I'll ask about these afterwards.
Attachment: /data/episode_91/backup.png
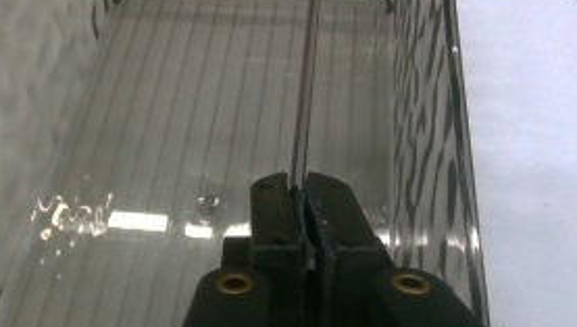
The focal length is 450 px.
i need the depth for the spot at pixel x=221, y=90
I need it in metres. Approximately 0.217 meters.
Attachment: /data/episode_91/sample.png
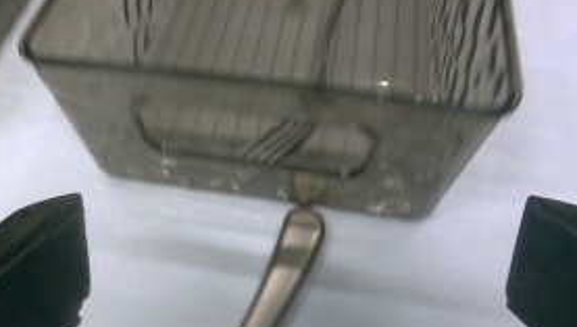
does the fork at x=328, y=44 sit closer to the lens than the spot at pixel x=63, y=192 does No.
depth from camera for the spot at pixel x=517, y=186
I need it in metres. Close to 0.206 meters.
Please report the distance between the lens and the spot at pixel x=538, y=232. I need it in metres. Its depth is about 0.084 meters.
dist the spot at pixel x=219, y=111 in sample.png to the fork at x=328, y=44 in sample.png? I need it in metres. My estimate is 0.119 meters.
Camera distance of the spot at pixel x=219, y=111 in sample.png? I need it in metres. 0.149 meters from the camera.
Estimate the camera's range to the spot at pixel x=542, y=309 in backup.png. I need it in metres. 0.172 meters.
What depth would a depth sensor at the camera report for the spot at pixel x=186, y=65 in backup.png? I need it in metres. Looks like 0.224 meters.
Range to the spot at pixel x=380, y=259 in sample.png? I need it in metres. About 0.187 meters.
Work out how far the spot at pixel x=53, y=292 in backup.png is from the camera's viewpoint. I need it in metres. The spot at pixel x=53, y=292 in backup.png sits about 0.167 meters away.
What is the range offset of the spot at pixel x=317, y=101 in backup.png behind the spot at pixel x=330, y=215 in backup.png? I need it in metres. by 0.126 meters
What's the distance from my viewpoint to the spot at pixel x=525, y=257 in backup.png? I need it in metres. Estimated at 0.181 meters.
